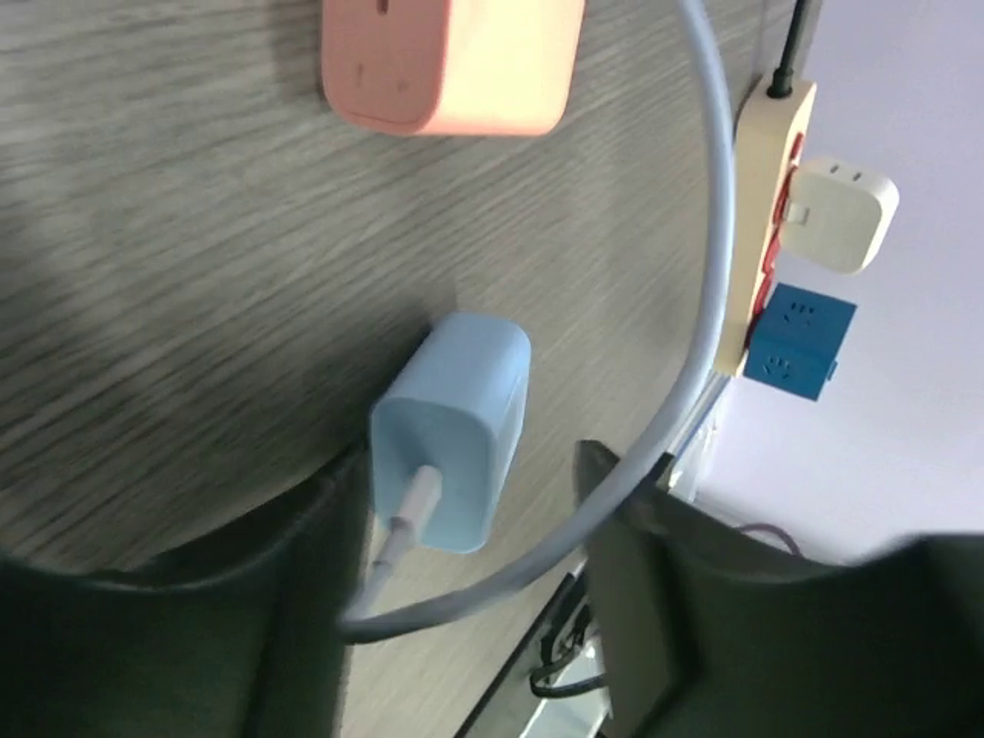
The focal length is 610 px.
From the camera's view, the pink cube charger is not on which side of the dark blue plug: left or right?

right

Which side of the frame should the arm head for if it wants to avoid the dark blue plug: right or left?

left

